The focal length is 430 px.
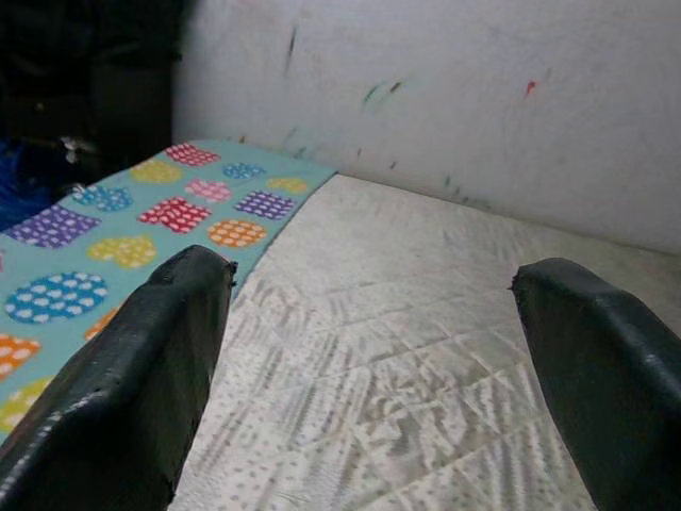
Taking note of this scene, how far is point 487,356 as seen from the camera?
74.7 centimetres

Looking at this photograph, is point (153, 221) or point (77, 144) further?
point (77, 144)

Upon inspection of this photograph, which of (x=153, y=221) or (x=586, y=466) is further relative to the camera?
(x=153, y=221)

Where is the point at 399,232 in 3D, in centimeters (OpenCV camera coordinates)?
(14.9, -5.1, 111.6)

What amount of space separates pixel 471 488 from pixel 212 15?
139.8cm

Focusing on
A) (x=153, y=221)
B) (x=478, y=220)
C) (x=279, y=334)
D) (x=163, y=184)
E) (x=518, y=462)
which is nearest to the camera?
(x=518, y=462)

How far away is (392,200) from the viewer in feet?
4.23

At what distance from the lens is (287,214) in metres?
1.08

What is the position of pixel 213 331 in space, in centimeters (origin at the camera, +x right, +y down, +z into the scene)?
(-2.6, 1.6, 8.8)

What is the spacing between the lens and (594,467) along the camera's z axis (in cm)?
7.5

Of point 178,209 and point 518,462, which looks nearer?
point 518,462

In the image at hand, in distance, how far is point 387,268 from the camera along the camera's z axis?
0.94 meters

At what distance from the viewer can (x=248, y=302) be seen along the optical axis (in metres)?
0.76

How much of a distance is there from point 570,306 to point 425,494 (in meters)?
0.51

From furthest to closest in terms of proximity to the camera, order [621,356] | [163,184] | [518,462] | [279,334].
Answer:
[163,184]
[279,334]
[518,462]
[621,356]

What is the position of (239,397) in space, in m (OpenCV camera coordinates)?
(-0.134, 0.193, 0.580)

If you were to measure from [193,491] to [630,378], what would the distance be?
0.51 m

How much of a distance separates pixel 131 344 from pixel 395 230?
1071 millimetres

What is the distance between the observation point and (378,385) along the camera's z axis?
0.64 metres

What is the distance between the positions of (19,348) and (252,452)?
0.36 m

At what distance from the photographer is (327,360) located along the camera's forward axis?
66.7cm

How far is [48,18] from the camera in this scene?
3.409 feet

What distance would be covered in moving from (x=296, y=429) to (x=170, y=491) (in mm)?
512
